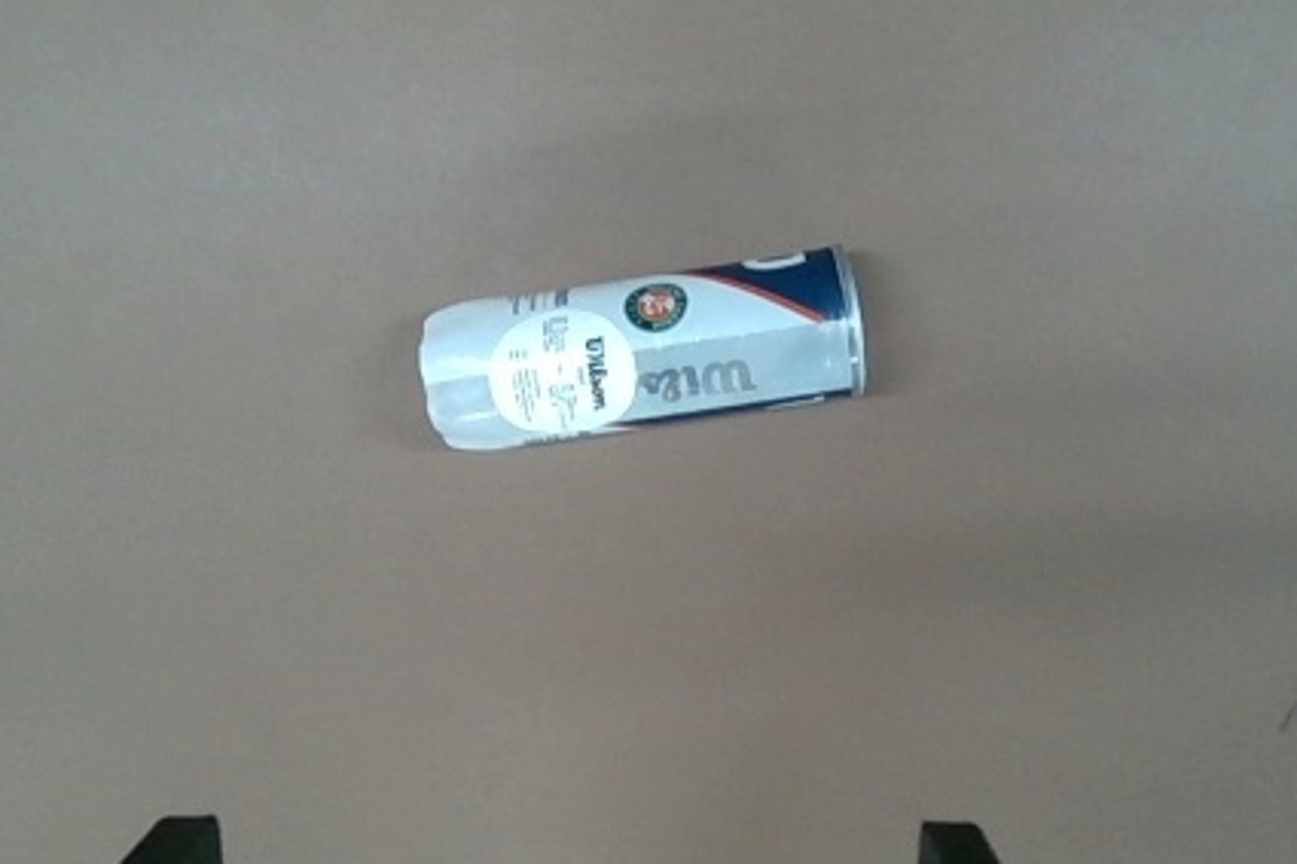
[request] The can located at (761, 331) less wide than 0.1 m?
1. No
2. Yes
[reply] 2. Yes
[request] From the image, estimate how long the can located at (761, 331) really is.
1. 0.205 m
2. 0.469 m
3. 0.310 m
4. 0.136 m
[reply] 1. 0.205 m
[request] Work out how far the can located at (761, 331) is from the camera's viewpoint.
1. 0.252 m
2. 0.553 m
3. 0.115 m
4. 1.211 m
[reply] 2. 0.553 m
